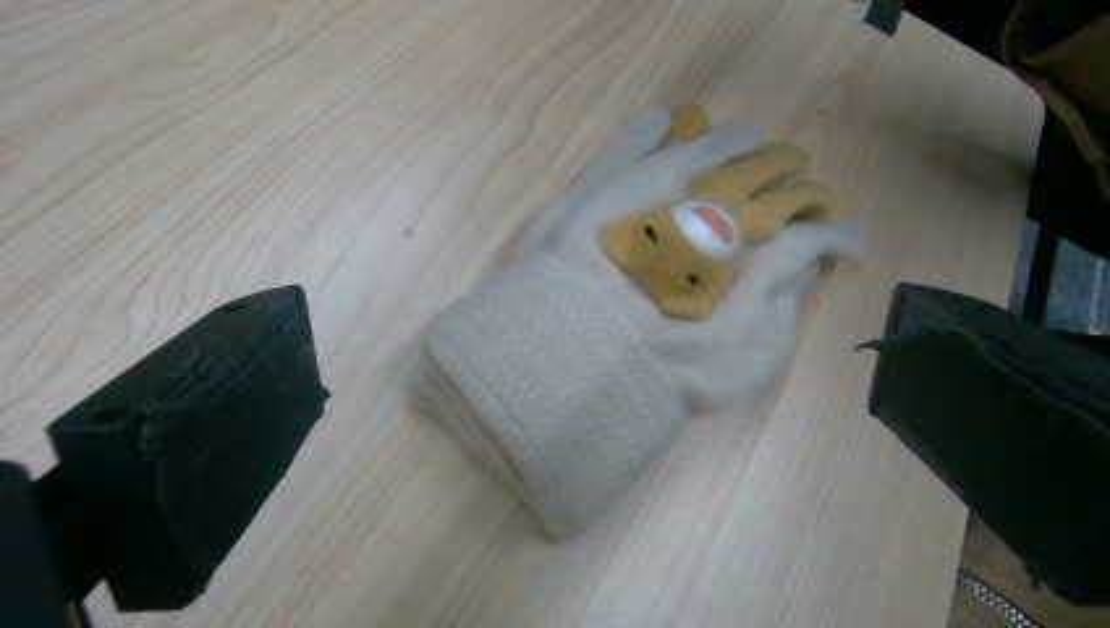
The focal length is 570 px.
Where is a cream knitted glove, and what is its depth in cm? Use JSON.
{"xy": [564, 378], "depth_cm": 16.1}
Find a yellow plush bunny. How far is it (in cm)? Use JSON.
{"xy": [676, 244], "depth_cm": 17.3}
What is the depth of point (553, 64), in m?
0.28
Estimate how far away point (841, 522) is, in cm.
20.2
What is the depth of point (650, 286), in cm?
17.5
